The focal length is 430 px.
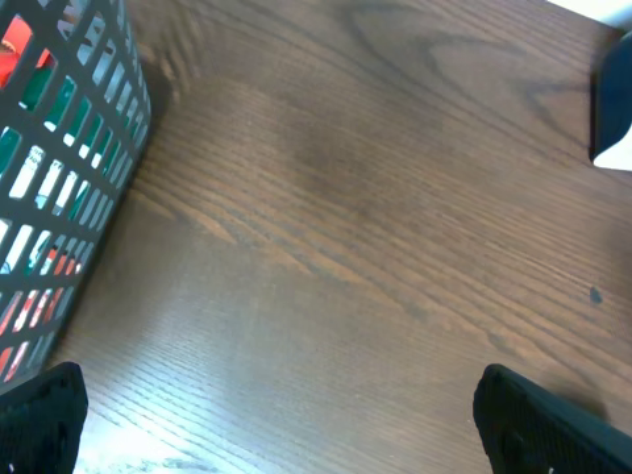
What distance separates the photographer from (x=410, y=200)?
410 millimetres

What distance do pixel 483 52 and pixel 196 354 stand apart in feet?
1.322

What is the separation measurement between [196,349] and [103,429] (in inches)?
4.03

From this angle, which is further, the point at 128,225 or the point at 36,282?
the point at 128,225

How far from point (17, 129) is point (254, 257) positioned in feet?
0.762

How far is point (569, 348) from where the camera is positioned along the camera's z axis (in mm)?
410

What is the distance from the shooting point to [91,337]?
0.354 m

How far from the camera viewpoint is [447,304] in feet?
1.314

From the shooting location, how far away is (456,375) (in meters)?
0.393

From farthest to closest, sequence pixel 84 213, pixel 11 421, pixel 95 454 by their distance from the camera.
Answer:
1. pixel 95 454
2. pixel 84 213
3. pixel 11 421

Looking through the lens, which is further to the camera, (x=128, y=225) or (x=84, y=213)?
(x=128, y=225)

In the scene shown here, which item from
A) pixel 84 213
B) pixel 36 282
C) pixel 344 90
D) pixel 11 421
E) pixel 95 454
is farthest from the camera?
pixel 344 90

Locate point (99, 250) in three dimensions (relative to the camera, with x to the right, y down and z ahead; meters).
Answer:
(-0.193, 0.012, 0.364)

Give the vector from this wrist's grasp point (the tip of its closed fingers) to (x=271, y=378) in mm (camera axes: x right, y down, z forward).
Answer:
(-29, 90, 276)

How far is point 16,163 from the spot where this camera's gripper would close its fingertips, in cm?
16.8

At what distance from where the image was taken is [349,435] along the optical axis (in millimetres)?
373

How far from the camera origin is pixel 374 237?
400mm

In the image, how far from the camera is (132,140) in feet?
1.102

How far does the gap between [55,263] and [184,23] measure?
26.6cm

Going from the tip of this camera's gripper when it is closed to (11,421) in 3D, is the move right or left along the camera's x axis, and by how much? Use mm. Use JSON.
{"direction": "left", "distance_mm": 43}

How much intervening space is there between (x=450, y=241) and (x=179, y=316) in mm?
256

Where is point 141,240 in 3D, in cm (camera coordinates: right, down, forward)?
(-15.7, 0.3, 37.1)

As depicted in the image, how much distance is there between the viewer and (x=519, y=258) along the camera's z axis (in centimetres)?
41.6

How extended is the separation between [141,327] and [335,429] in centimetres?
19.1

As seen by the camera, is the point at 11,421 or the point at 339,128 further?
the point at 339,128

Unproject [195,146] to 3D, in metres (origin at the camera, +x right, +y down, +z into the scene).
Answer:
(-0.112, -0.084, 0.389)

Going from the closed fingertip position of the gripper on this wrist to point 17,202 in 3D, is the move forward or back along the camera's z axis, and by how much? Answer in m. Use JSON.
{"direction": "forward", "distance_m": 0.101}
